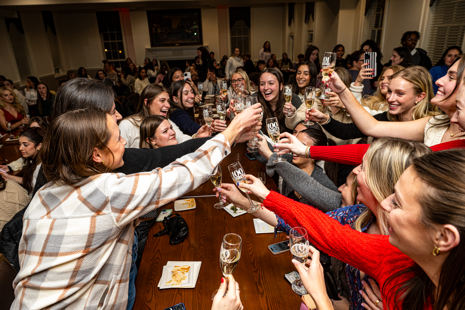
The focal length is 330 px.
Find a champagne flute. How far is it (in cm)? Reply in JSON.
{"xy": [299, 254], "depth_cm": 96.2}
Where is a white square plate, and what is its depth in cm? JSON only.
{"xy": [182, 263], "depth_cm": 123.4}
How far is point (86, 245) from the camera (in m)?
0.880
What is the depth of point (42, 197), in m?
0.918
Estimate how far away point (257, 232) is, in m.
1.383
